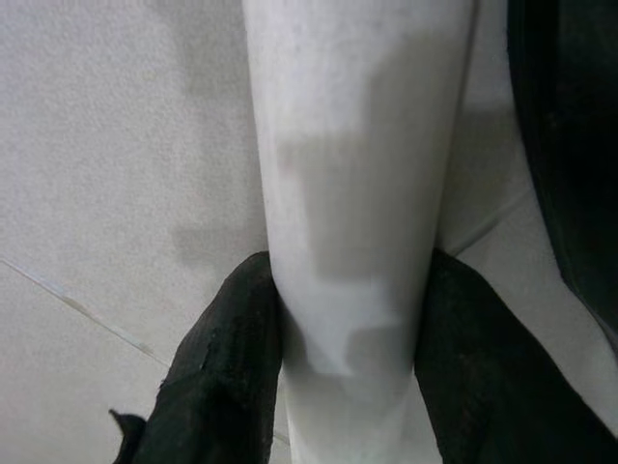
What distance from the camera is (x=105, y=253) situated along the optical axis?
0.111m

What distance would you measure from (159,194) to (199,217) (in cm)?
1.1

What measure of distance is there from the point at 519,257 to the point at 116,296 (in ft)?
0.375

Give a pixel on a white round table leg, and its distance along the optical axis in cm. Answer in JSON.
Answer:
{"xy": [357, 173], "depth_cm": 6.2}

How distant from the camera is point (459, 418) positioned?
0.065 m

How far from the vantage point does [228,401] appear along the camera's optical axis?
0.060 m

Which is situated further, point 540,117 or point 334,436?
point 334,436

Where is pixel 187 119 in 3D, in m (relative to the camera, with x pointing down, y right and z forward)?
(-0.026, -0.028, 0.088)

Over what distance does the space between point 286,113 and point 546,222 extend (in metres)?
0.067

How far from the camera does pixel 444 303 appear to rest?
0.074m

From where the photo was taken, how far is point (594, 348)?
0.366 feet

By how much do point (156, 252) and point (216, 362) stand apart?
5.7cm

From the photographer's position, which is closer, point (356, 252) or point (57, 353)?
point (356, 252)

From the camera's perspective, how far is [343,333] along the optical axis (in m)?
0.076

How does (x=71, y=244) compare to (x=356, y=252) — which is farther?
(x=71, y=244)

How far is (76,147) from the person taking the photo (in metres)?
0.094

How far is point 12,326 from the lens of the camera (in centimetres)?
13.1

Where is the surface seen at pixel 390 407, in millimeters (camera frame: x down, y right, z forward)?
(41, 19, 94)
